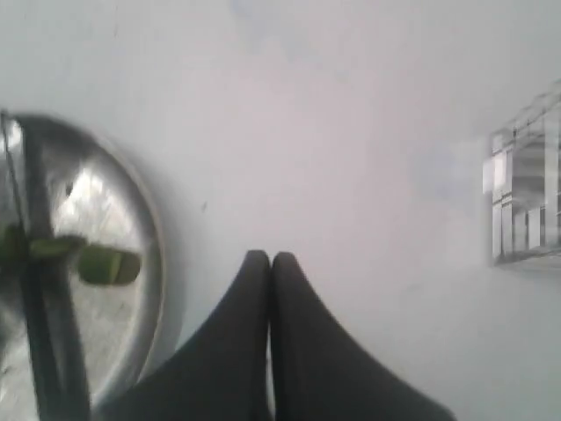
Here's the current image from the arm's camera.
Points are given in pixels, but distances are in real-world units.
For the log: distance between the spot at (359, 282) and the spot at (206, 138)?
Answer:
6.6 in
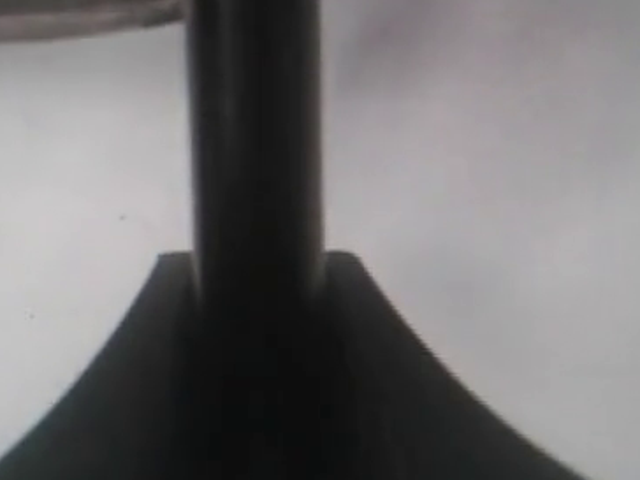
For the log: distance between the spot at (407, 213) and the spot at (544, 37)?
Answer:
1.5 in
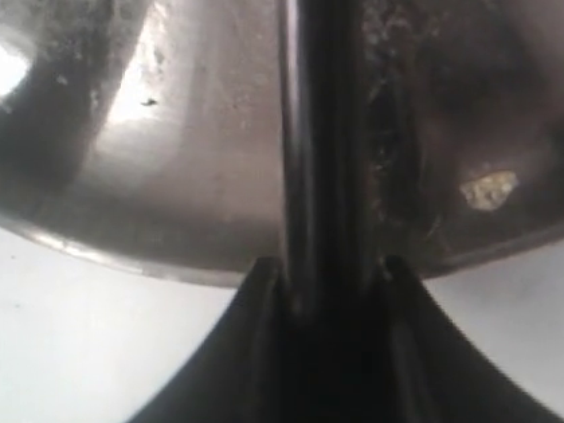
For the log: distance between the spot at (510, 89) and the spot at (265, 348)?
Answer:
2.8 in
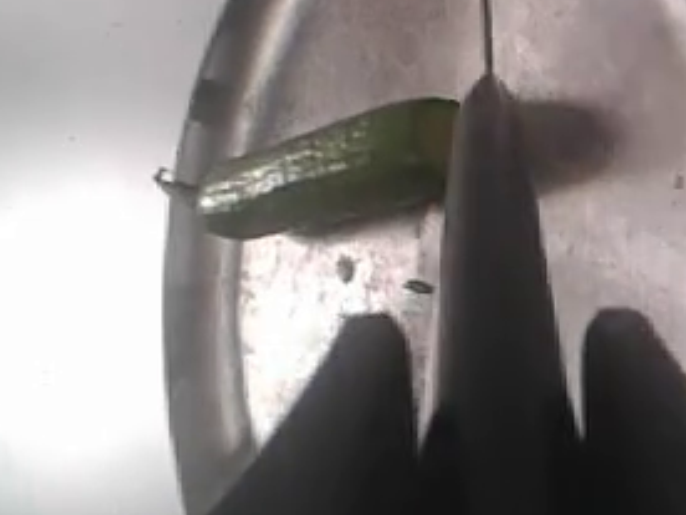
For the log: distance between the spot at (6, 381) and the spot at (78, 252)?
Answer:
3.3 in
